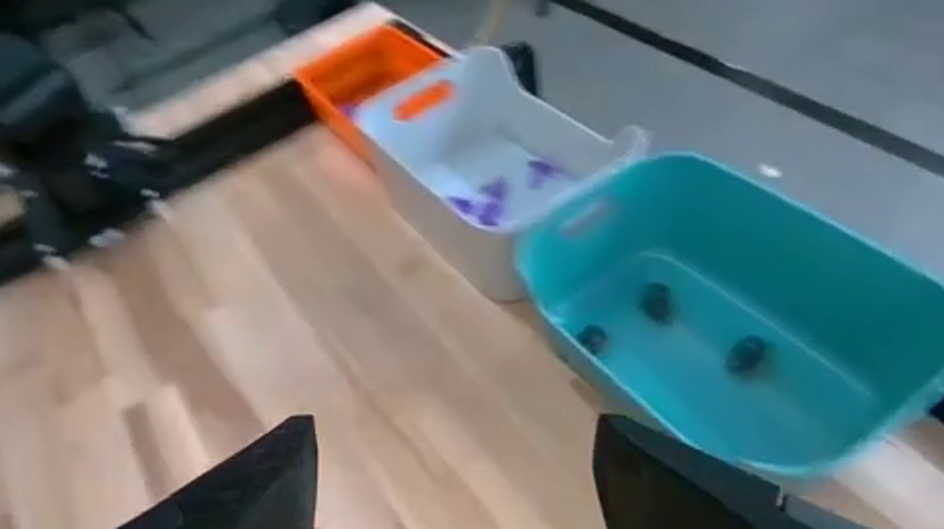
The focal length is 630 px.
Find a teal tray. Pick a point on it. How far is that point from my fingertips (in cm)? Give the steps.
Where the fingertips would meet: pixel (466, 438), depth ≈ 10.9 cm
Teal tray: pixel (732, 314), depth ≈ 40.7 cm
Forward = object depth − fingertip depth = 40.7 − 10.9 = 29.8 cm
Right of the fingertips ≈ 20.3 cm
Down from the fingertips ≈ -3.0 cm
Distance = √(forward² + right² + down²) = √(29.8² + 20.3² + (-3.0)²) = 36.2 cm
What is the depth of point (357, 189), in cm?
56.9
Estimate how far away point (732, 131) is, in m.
1.77
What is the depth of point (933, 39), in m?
1.83
